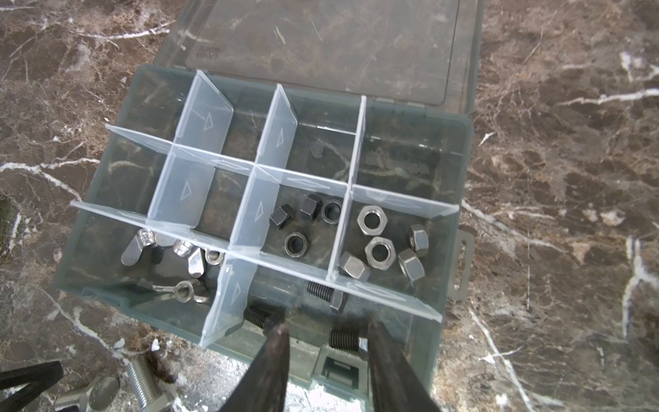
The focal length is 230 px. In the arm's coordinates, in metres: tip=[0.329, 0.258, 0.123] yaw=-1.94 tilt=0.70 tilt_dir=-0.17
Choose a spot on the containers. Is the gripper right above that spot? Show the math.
Containers: pixel (460, 171)
Where the gripper would land: (345, 299)
Error right in the picture ~ 0.084 m
Error up in the picture ~ 0.084 m
Picture right, in the arm's axes = (cos(yaw), sin(yaw)) = (cos(-1.94), sin(-1.94)) = (-0.361, -0.933)
Picture up, in the arm's axes = (-sin(yaw), cos(yaw)) = (0.933, -0.361)
Move = error right * picture right + error up * picture up = 0.084 * (-0.361, -0.933) + 0.084 * (0.933, -0.361) = (0.048, -0.109) m
New position = tip + move = (0.329, 0.258) + (0.048, -0.109) = (0.377, 0.149) m
Distance to move = sqrt(0.048**2 + (-0.109)**2) = 0.119 m
Lined up (within 0.02 m)? 0.119 >= 0.02, so no
